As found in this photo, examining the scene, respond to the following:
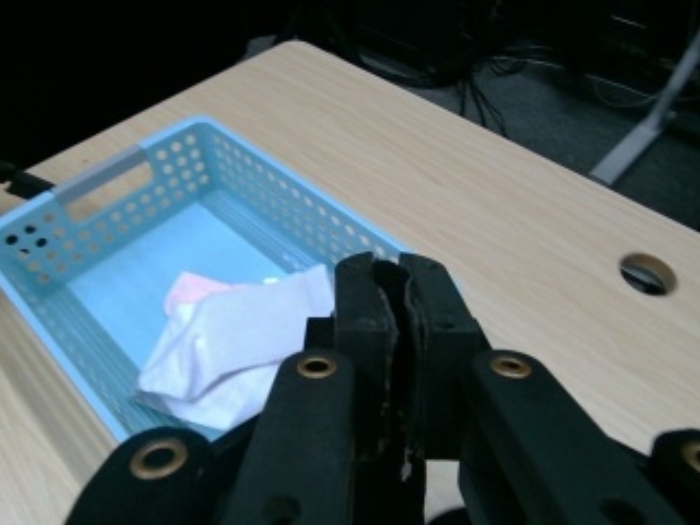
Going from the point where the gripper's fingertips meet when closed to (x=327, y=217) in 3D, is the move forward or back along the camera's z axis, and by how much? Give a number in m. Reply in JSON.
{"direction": "forward", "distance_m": 0.262}

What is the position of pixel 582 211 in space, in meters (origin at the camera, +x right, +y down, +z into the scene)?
(0.233, -0.052, 0.476)

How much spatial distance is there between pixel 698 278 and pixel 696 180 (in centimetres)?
127.1

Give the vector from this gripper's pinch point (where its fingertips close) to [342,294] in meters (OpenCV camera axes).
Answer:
(-0.009, 0.000, -0.021)

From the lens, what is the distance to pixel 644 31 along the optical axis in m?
1.72

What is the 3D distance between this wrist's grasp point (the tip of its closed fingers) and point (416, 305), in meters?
0.03

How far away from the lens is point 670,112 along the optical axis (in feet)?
5.32

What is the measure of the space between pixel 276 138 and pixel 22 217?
27.1 centimetres

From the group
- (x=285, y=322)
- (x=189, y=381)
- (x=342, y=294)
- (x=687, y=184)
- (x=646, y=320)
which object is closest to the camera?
(x=342, y=294)

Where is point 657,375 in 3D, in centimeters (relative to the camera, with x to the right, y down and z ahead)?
(23.8, 8.7, 36.8)

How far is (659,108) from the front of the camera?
148.1 centimetres

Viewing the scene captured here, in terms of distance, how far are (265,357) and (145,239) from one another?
0.18 meters

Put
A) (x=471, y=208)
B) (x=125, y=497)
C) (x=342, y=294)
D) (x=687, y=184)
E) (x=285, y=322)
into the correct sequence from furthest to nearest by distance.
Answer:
(x=687, y=184)
(x=471, y=208)
(x=285, y=322)
(x=342, y=294)
(x=125, y=497)

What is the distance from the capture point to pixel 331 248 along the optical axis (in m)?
0.40

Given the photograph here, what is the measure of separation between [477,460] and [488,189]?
45.2cm

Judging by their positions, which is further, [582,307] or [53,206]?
[582,307]

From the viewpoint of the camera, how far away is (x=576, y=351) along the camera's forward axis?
0.38 metres

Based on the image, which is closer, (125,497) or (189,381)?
(125,497)

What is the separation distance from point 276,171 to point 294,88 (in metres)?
0.26

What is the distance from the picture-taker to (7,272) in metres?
0.34

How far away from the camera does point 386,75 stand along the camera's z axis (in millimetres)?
1756

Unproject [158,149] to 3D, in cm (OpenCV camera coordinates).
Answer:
(-16.7, -9.8, 41.1)

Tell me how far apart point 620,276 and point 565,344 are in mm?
97

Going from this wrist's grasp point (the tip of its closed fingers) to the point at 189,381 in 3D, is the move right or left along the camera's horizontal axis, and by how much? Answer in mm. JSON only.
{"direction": "left", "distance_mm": 119}

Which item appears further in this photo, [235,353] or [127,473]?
[235,353]

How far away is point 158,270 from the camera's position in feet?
1.38

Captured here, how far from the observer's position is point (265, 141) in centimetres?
53.9
